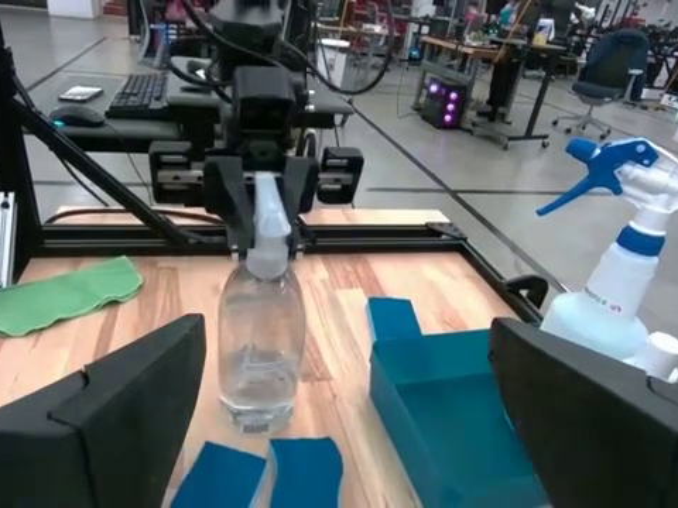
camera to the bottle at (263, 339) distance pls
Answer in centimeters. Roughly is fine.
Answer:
approx. 39 cm
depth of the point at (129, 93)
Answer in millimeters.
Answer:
approx. 1256 mm
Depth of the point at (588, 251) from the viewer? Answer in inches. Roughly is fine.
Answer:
approx. 120 in
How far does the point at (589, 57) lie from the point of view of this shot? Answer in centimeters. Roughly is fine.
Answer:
approx. 526 cm
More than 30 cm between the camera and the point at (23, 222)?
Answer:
yes
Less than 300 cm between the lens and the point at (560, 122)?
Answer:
no
